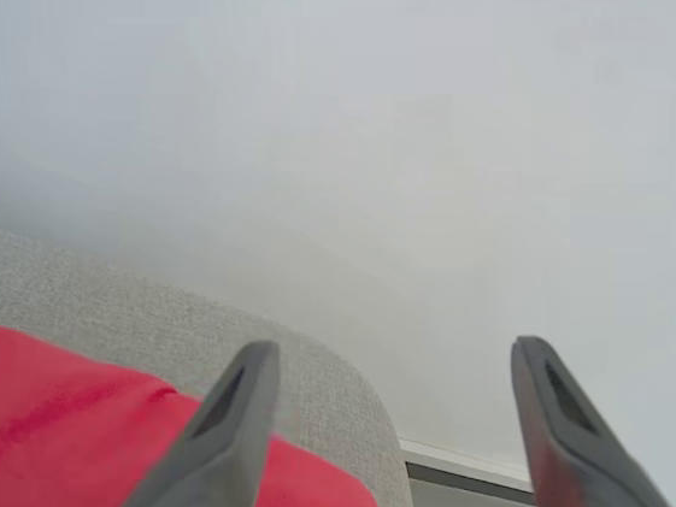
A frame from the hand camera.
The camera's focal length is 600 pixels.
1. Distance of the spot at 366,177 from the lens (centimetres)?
40.4 cm.
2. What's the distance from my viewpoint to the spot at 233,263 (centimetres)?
It's roughly 44.6 cm from the lens.
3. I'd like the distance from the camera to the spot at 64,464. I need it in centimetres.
18.8 cm, roughly.
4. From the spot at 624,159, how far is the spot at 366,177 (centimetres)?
My estimate is 17.4 cm.
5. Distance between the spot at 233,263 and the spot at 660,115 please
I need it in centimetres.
They're about 30.8 cm apart.
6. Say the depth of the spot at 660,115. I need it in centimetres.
Its depth is about 37.1 cm.
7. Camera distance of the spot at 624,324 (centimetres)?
About 47.6 cm.
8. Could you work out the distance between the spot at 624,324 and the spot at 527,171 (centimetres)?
About 18.2 cm.
